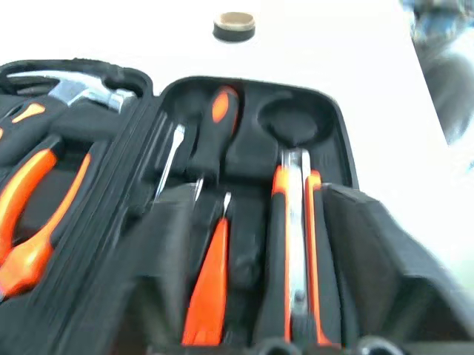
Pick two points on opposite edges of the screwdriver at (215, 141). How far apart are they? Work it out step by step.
True size: about 1.8 cm
Edges: (198, 136), (226, 145)
Size in pixels = sqrt((226 - 198)^2 + (145 - 136)^2) = 29 px
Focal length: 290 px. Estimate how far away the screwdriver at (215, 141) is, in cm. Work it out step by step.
Distance from the camera = focal length * true size / size in pixels = 290 * 1.8 / 29 = 18.0 cm
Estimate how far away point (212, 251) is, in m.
0.144
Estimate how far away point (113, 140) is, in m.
0.170
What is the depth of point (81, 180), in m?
0.155
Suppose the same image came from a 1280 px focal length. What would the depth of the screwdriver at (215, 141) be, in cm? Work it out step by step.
Distance from the camera = focal length * true size / size in pixels = 1280 * 1.8 / 29 = 79.4 cm
